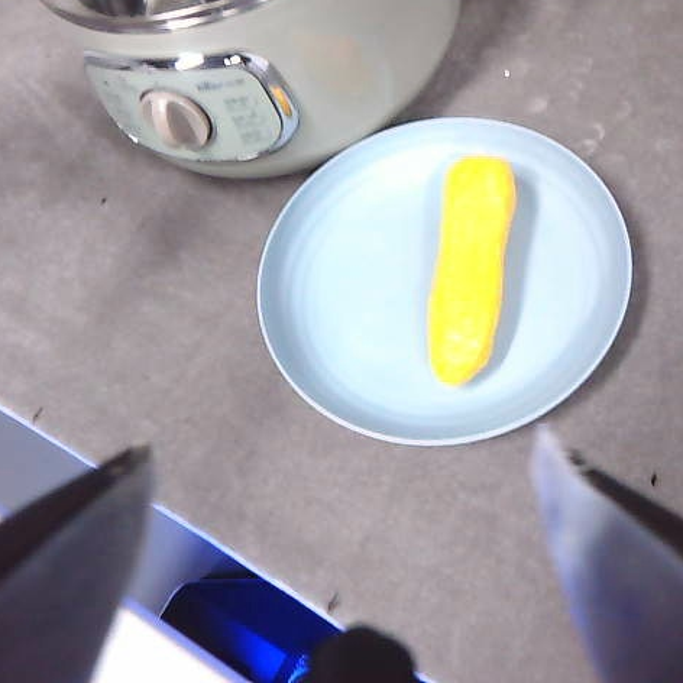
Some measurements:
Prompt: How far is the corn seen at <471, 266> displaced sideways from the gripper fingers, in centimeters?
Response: Approximately 6.2 cm right.

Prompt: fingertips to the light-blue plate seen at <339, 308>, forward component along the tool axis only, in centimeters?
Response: 24.2 cm more.

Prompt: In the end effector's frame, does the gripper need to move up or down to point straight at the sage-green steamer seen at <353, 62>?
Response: Shift up.

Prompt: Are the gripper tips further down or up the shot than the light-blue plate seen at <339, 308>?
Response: The gripper tips are further down in the shot.

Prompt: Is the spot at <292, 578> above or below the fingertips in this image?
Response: The spot at <292, 578> appears below the fingertips in the image.

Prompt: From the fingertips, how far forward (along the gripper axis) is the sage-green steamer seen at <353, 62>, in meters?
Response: 0.268 m.

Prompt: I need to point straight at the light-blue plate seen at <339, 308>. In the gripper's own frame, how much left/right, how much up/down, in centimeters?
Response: It's 0.6 cm left and 5.1 cm down in the gripper's frame.

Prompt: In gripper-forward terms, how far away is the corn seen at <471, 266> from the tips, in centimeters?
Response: Around 20.7 cm forward.

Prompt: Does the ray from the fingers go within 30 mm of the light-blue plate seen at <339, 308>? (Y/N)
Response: N

